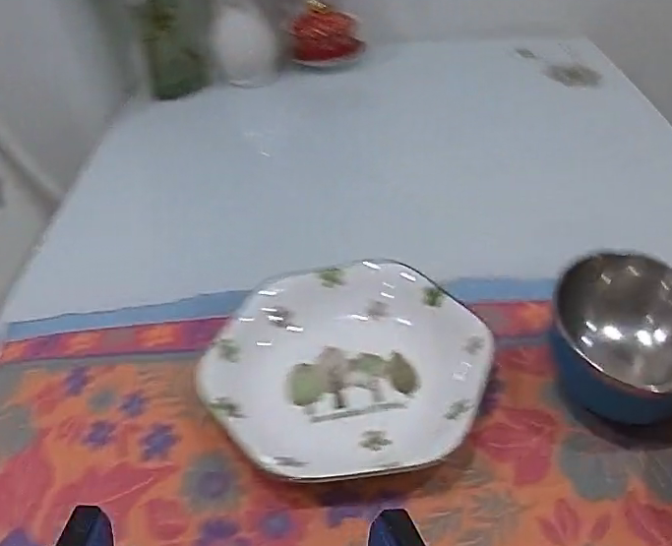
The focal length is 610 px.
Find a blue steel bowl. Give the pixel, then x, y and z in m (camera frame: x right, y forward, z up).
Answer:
(629, 350), at (0.205, 0.385, -0.046)

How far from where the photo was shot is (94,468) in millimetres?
380

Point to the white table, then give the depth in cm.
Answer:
[373,163], 65.8 cm

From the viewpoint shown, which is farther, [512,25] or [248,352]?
[512,25]

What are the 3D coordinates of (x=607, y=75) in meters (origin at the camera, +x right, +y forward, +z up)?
(0.414, 0.819, 0.306)

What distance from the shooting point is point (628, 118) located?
709 mm

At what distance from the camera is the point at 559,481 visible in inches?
13.42

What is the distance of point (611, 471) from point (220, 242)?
40.2 centimetres

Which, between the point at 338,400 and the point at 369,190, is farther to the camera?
the point at 369,190

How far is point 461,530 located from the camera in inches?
12.74

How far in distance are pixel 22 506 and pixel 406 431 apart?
271mm

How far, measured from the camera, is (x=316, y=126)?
2.459 feet

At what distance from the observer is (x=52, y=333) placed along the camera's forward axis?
0.50 meters

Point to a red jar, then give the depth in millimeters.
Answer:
(324, 35), 859 millimeters

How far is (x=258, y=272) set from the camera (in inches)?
21.07

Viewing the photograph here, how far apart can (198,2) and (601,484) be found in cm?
82.7

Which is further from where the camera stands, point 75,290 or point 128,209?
point 128,209

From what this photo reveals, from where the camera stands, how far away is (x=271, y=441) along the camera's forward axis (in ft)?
1.20

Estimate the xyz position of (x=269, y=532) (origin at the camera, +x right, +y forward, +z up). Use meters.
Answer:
(-0.037, 0.334, -0.153)

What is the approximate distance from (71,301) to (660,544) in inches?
20.78
